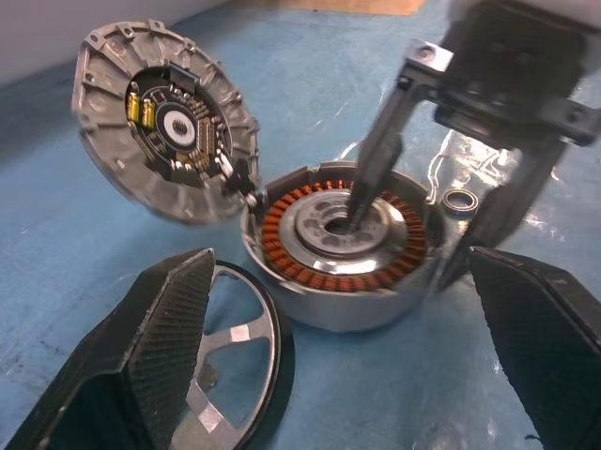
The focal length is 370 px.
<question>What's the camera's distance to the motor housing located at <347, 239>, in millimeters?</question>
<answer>162</answer>
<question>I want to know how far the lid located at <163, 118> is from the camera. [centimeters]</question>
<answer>16</answer>
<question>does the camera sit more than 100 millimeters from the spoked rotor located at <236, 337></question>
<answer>yep</answer>
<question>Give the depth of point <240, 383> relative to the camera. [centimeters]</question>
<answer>15</answer>
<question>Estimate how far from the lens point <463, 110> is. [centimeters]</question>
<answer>14</answer>
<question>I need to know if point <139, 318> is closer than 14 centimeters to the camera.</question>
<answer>yep</answer>
